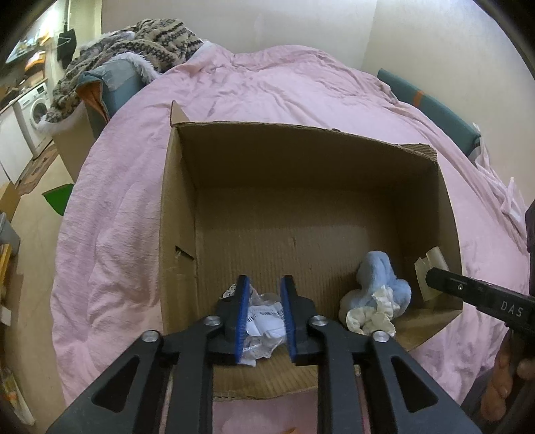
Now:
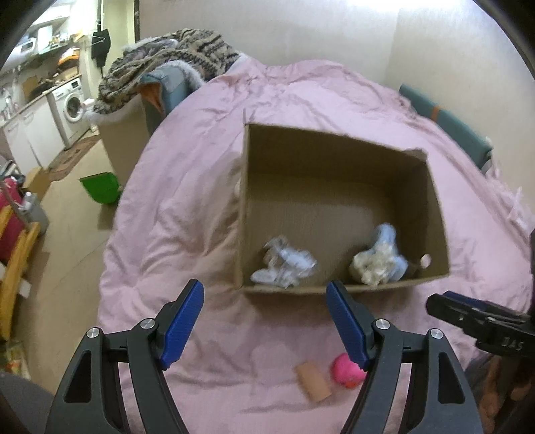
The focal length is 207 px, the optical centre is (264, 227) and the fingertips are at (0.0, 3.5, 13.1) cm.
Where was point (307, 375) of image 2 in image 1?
out of view
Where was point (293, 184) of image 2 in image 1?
[259, 200]
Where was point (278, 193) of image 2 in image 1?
[239, 214]
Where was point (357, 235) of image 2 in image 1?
[348, 263]
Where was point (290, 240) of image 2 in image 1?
[258, 283]
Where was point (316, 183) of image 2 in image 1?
[291, 196]
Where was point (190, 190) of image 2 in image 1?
[131, 216]
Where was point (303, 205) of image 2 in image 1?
[274, 229]
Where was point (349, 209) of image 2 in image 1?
[336, 228]
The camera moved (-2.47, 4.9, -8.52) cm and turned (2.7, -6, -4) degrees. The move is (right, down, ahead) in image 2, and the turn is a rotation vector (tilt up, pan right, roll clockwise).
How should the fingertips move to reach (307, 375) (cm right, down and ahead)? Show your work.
Match in image 1: out of view, so can't triangulate
Estimated depth ≈ 18.2 cm
Right of the camera ≈ 4.7 cm
Down from the camera ≈ 16.5 cm
Offset = (right, down, depth) - fingertips = (4.7, 16.5, 18.2) - (0.0, 3.5, 13.1) = (4.7, 13.0, 5.1) cm
Is that point where the fingertips would close? no
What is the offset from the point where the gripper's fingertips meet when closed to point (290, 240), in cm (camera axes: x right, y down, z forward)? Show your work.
Match in image 1: (258, 283)
Lens distortion: small
With the camera's turn undone = (258, 283) rotated by (-2.7, 6, 4) degrees = (275, 294)
Disparity in y = 294 - 240 = 54 px
Pixels from centre = 294 - 227 = 67 px
Depth = (focal length * move down - pixels from centre * move ahead) / disparity = (207 * 4.9 - 67 * (-8.52)) / 54 = (1014.3 - (-570.84)) / 54 = 1585.14 / 54 = 29.4 cm
Right of the camera ≈ 3.7 cm
Down from the camera ≈ 2.0 cm
Offset = (right, down, depth) - fingertips = (3.7, 2.0, 29.4) - (0.0, 3.5, 13.1) = (3.7, -1.5, 16.3) cm
Is that point where the fingertips would close? no
